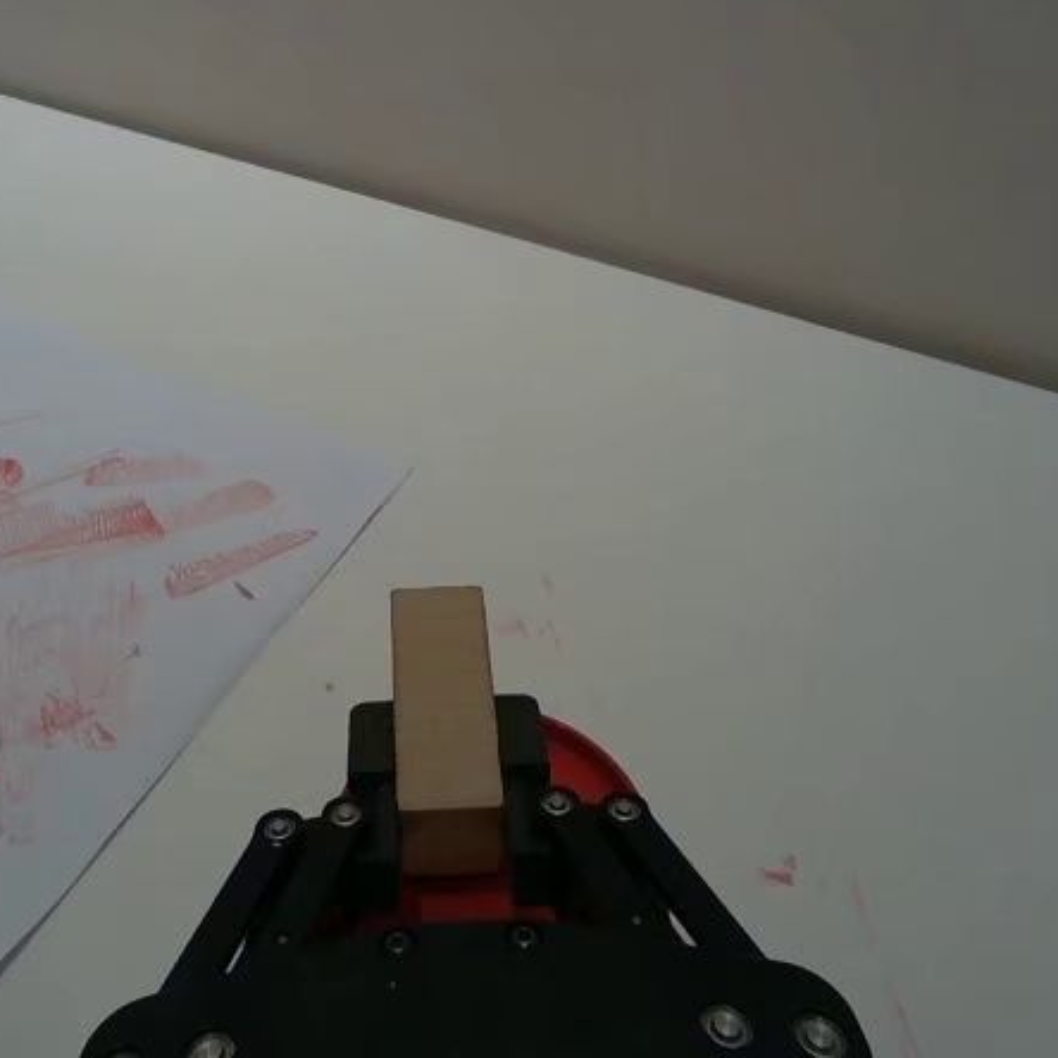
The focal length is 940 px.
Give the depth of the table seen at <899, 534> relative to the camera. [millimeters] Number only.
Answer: 271
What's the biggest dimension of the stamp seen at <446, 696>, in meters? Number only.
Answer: 0.050
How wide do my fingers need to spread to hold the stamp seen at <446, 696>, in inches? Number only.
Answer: 0.7
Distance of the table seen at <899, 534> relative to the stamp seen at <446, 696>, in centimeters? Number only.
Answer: 17.6
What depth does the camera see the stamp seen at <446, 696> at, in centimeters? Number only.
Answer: 16.0
